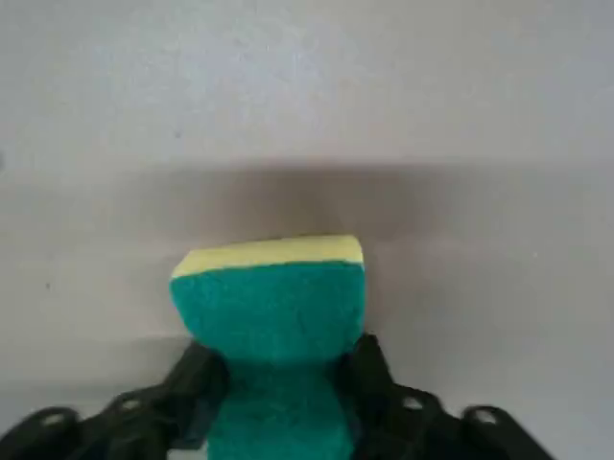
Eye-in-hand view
[request] By how much does the camera's distance to the spot at (x=163, y=103) exceed its distance to the spot at (x=369, y=401) (centimeters)? Return JSON.
[reply] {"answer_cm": 3.2}
[request] Okay, the sponge at (x=273, y=306) versus the spot at (x=535, y=210): which one's closer to the camera? Return JSON.
[reply] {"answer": "sponge at (x=273, y=306)"}
[request] What's the range from the camera to the spot at (x=132, y=156) (centimeters)? Return JSON.
[reply] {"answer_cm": 13.9}
[request] Does the spot at (x=164, y=16) sit beyond the 7 centimeters mark from the camera? Return JSON.
[reply] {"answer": true}
[request] What is the distance between the camera and the spot at (x=110, y=111) (centimeters)? Return JSON.
[reply] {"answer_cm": 13.5}
[request] Guess how far the spot at (x=81, y=366) is from the lens. In centimeters, please. Return JSON.
[reply] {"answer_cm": 16.1}
